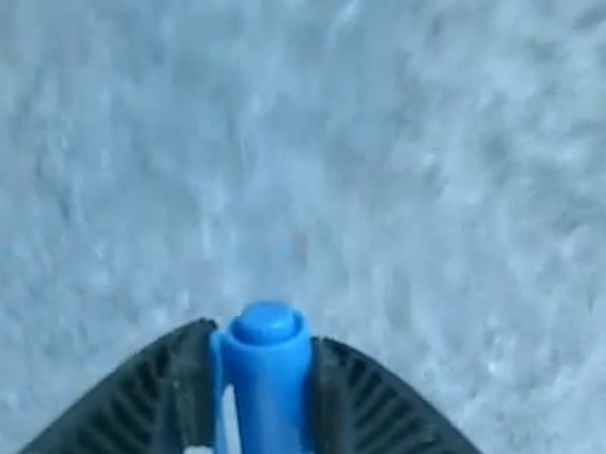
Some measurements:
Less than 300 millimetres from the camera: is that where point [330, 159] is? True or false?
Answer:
true
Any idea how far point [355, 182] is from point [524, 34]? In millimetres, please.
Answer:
approximately 52 millimetres
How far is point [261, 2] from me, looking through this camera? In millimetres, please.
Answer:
approximately 180 millimetres
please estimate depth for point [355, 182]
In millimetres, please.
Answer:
approximately 181 millimetres
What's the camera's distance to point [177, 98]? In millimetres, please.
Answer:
approximately 180 millimetres
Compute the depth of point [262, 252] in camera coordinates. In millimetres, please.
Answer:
approximately 181 millimetres
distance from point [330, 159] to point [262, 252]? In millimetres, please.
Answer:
approximately 27 millimetres
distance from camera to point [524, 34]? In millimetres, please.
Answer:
approximately 181 millimetres
